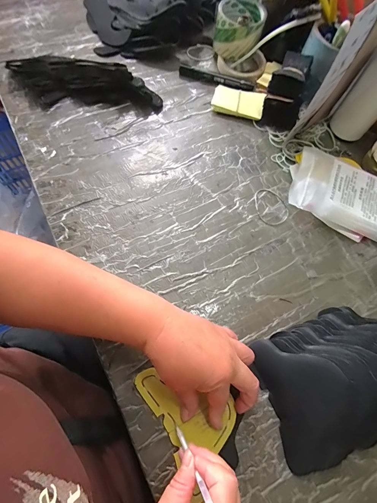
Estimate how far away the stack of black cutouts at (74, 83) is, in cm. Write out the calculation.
Endpoints: (5, 64), (162, 106)
Real span ≈ 28.5 cm
Apparent span = √((162 − 5)² + (106 − 64)²) = 163 px
Focal length ≈ 280 px
Distance = focal length × real span ÷ apparent span = 280 × 28.5 ÷ 163 = 49.0 cm
